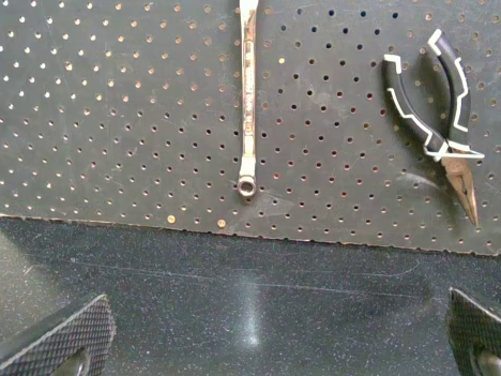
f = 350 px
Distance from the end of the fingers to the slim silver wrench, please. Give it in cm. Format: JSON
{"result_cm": 23.8}
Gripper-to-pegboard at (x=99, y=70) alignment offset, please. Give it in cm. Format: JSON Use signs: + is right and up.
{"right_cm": -17.4, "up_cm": 2.6}
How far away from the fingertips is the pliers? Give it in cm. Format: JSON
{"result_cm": 26.0}
